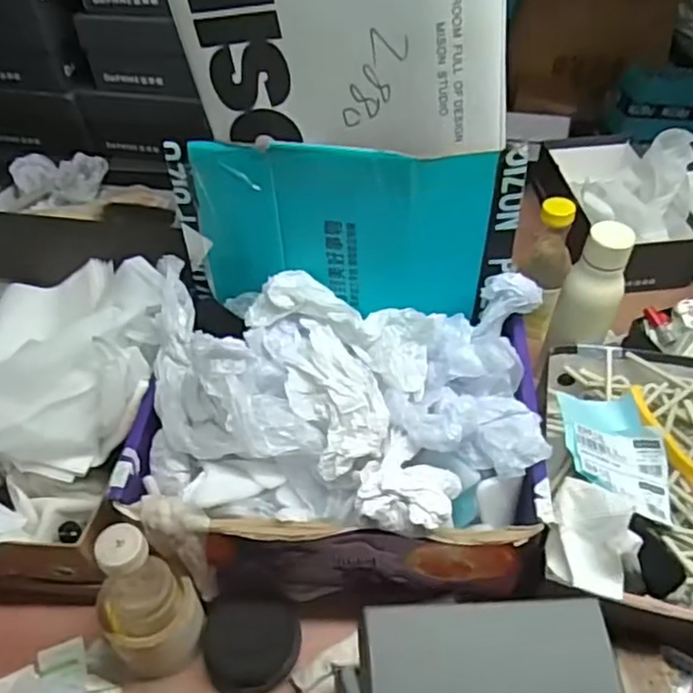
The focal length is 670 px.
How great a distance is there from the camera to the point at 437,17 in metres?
0.557

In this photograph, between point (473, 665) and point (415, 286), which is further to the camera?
point (415, 286)

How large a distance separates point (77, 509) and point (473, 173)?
1.700 ft

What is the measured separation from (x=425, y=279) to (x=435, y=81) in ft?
0.715

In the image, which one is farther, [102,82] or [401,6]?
[102,82]

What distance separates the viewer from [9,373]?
0.650 metres

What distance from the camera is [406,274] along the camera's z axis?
0.742 m

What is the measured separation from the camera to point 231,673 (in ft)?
2.082

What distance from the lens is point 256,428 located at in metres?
0.617

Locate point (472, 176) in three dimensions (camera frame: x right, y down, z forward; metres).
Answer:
(0.123, -0.165, 0.662)

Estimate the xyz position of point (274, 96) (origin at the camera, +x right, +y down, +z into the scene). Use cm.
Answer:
(-6.7, -23.2, 63.1)

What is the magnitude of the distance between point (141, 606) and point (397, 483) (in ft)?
0.878

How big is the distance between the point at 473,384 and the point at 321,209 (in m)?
0.241

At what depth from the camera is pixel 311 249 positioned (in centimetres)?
74.0

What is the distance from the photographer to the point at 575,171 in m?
1.094

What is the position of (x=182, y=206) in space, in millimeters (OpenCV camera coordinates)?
(-178, -152, 734)

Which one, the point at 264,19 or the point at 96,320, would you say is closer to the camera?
the point at 264,19

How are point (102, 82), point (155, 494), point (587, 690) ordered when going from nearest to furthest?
point (587, 690) → point (155, 494) → point (102, 82)

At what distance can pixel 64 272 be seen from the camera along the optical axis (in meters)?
0.883

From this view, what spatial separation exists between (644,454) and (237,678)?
466mm

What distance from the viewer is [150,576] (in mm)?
600

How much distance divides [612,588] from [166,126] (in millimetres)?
780

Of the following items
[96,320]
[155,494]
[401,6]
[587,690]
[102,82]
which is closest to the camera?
[587,690]
